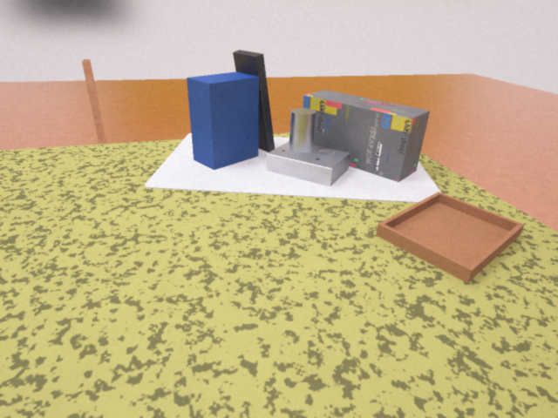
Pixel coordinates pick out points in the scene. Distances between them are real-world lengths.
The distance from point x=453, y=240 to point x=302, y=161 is 23.1 cm.
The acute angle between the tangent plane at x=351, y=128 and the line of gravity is 0°.
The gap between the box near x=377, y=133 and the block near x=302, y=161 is 1.2 cm.
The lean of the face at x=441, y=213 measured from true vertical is 90°.
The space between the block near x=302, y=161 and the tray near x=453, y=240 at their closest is 12.0 cm.
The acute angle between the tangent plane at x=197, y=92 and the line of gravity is 0°.
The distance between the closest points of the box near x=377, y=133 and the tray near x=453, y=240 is 6.8 cm.
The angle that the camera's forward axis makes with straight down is 61°.
